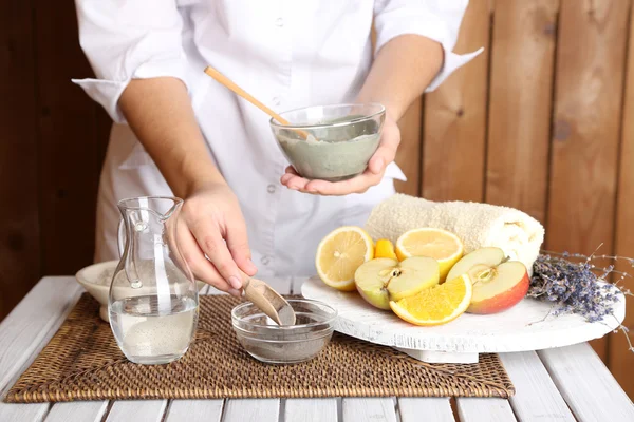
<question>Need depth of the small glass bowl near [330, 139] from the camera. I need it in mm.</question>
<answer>1207 millimeters</answer>
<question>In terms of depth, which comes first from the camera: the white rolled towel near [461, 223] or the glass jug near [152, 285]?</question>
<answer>The glass jug</answer>
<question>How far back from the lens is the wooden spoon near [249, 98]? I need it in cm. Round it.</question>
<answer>127 centimeters</answer>
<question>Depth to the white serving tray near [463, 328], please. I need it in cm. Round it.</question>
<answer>113 centimeters</answer>
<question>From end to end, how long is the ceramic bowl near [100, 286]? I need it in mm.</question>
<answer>124 millimeters</answer>
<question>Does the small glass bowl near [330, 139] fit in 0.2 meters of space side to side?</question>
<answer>Yep</answer>
